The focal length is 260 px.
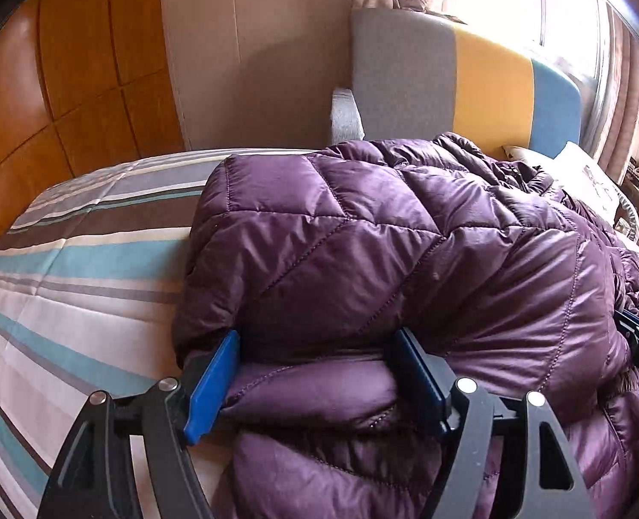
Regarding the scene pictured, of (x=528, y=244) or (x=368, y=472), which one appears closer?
(x=368, y=472)

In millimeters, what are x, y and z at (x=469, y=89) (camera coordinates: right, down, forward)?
(537, -613, 681)

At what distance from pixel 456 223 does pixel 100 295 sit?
9.87 inches

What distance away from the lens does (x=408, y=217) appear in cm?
11.4

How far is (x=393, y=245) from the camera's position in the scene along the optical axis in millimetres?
106

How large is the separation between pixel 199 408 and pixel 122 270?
171 millimetres

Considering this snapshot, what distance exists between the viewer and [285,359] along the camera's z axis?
0.102 metres

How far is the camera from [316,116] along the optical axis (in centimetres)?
113.9

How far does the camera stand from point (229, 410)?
0.275 ft

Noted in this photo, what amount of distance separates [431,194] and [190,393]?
0.139m

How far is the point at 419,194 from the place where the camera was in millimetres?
131

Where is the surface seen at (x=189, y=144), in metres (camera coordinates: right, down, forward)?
(-0.760, -0.689, 1.313)

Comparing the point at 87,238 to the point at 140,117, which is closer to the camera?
the point at 87,238

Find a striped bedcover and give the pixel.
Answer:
[79,281]

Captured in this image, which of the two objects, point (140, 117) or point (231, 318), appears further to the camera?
point (140, 117)

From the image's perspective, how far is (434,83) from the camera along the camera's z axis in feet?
2.295

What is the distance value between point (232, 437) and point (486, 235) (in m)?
0.147

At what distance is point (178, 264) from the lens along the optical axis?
173 millimetres
